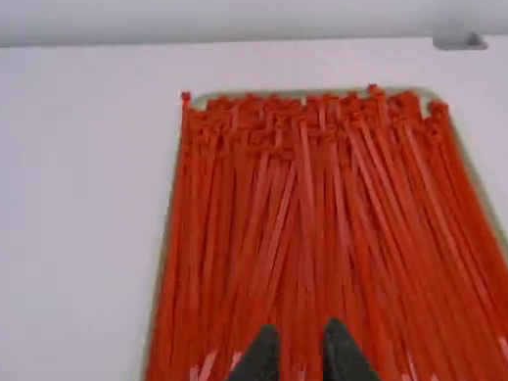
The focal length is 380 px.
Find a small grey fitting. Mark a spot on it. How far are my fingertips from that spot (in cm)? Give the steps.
Where the fingertips would meet: pixel (302, 341), depth ≈ 9.5 cm
Small grey fitting: pixel (460, 41), depth ≈ 49.2 cm
Forward = object depth - fingertip depth = 49.2 - 9.5 = 39.7 cm
Right of the fingertips ≈ 20.8 cm
Down from the fingertips ≈ -24.3 cm
Distance = √(forward² + right² + down²) = √(39.7² + 20.8² + (-24.3)²) = 51.0 cm
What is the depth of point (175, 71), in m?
0.43
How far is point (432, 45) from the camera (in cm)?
47.8
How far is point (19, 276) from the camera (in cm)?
27.1
